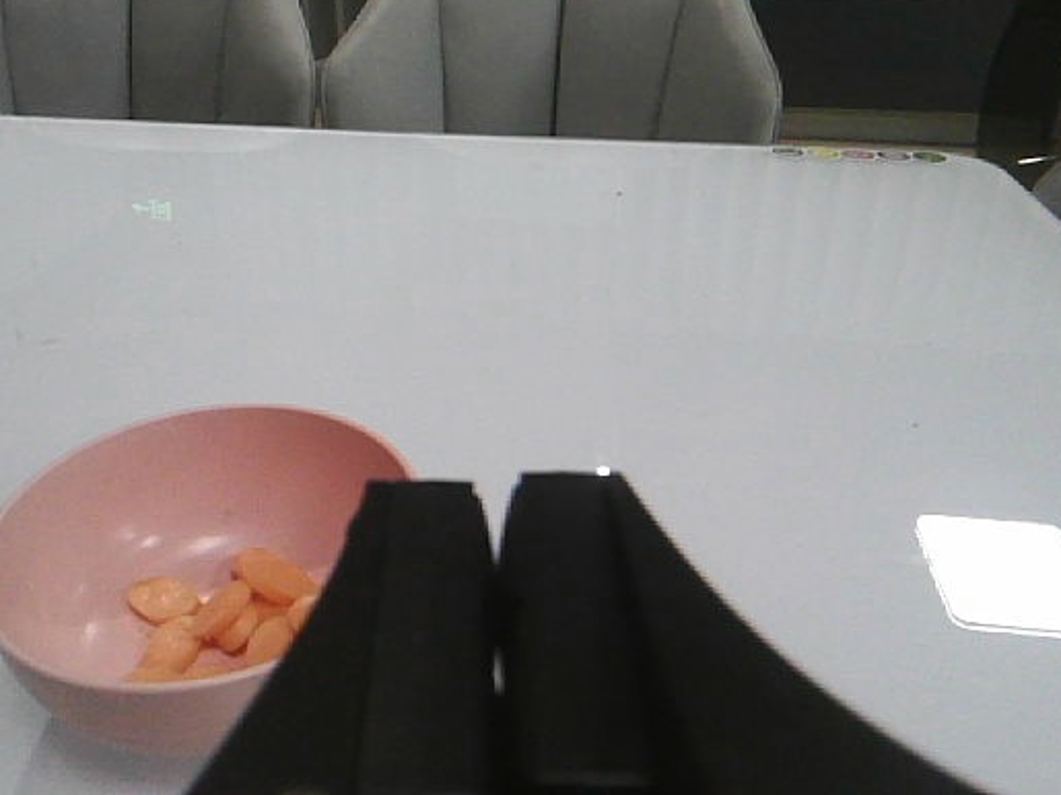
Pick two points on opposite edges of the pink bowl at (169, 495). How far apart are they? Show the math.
Actual size ≈ 12.6 cm
Edges: (51, 711), (266, 406)
Size in pixels = √((266 - 51)² + (711 - 406)²) = 373 px
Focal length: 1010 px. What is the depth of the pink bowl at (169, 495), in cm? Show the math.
Depth = focal length · actual size / size in pixels = 1010 · 12.6 / 373 = 34.1 cm
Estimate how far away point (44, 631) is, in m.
0.328
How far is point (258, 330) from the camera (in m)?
0.558
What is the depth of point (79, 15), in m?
1.183
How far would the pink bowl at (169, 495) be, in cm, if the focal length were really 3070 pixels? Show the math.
Depth = focal length · actual size / size in pixels = 3070 · 12.6 / 373 = 103.7 cm
